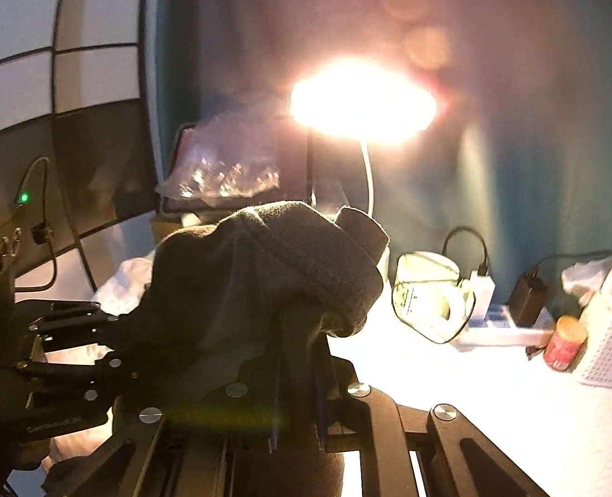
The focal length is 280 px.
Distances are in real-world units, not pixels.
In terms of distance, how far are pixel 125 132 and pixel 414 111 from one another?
0.505 meters

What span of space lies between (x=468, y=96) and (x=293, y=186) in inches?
10.57

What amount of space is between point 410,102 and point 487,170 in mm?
129

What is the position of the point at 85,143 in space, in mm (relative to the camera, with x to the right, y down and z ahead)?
(-394, -197, 369)

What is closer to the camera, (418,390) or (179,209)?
(418,390)

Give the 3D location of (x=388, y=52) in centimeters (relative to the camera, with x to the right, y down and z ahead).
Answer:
(10.8, -25.2, 28.7)

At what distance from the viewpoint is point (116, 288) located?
0.363 metres

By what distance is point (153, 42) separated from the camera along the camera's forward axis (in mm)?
377

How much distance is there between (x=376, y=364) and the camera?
328 mm

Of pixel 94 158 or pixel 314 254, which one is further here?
pixel 94 158

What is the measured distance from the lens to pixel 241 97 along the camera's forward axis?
1.519 feet

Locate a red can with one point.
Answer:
(569, 341)

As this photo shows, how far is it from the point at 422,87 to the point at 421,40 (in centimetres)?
6.4

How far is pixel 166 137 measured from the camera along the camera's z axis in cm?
45.5

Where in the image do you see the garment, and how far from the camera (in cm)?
(271, 282), 11.0 cm

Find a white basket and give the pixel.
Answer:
[610,351]

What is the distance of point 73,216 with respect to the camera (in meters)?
0.377

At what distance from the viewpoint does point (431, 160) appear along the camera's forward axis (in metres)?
0.340

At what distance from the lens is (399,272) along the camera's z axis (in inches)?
15.64

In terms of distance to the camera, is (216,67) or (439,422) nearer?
(439,422)
